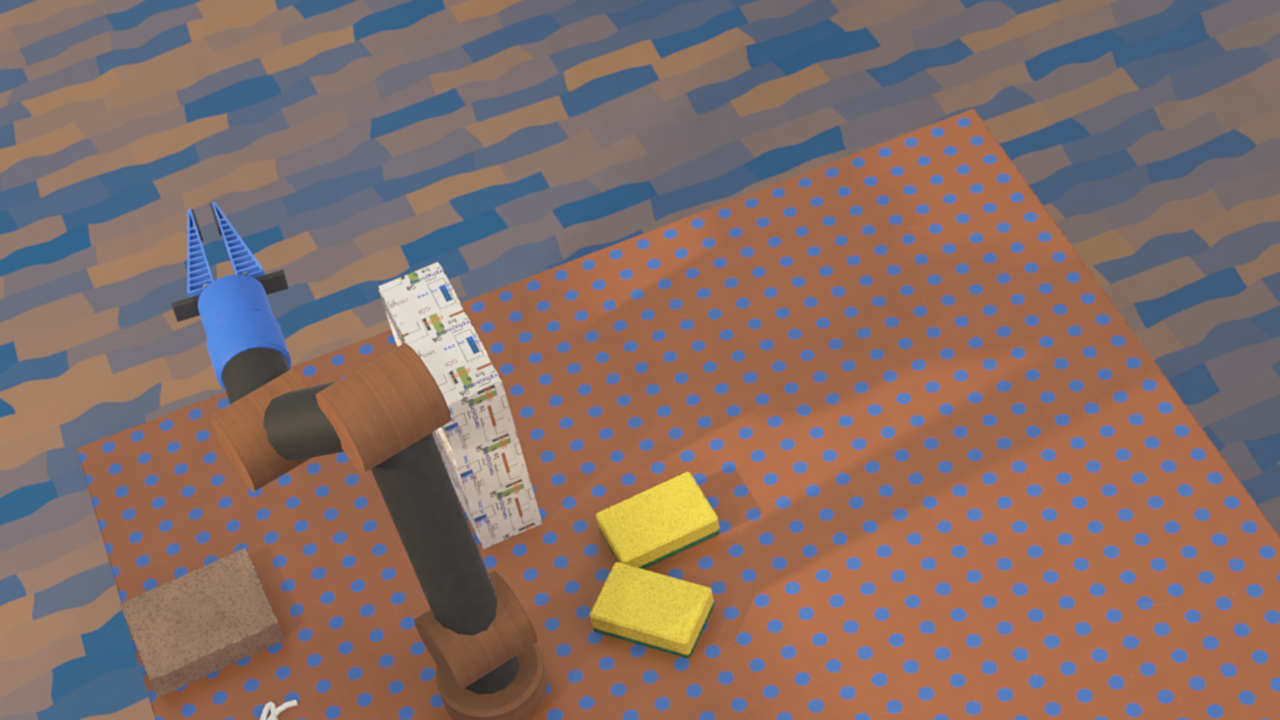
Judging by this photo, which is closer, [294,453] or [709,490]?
[294,453]

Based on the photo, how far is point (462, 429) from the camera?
205.0 cm

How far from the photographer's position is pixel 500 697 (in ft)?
6.684

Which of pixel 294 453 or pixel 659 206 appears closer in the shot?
pixel 294 453

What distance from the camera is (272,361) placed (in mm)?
1953

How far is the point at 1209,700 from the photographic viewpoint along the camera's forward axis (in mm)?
1984

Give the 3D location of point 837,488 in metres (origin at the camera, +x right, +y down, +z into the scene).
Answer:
(0.182, 0.118, 2.172)

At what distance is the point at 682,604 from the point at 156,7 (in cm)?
214.3

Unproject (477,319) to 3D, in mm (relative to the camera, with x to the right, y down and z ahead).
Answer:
(-163, -41, 2361)

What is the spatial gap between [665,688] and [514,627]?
16.0cm

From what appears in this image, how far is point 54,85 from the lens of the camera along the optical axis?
12.467ft

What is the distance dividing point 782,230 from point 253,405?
68.0 centimetres

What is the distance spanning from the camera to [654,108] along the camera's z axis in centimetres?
358.6

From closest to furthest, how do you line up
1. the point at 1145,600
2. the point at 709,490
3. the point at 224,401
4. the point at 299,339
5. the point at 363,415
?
the point at 363,415 < the point at 1145,600 < the point at 709,490 < the point at 224,401 < the point at 299,339

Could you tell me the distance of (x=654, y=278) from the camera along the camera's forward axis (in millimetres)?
2364

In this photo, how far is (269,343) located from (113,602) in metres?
1.279

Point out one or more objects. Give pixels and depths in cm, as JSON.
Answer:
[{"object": "box", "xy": [201, 622], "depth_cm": 213.6}]

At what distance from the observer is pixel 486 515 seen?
214.8 centimetres
